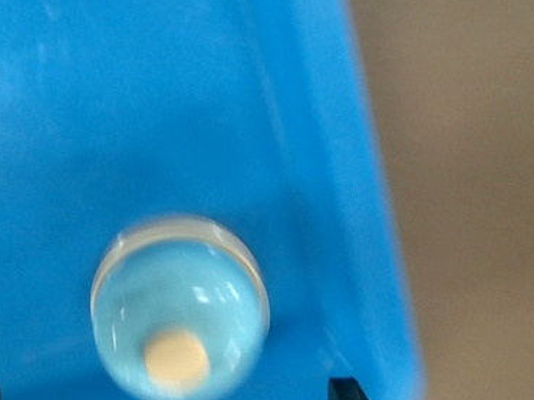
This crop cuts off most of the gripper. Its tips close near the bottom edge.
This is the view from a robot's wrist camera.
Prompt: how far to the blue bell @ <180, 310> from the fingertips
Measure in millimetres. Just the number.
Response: 26

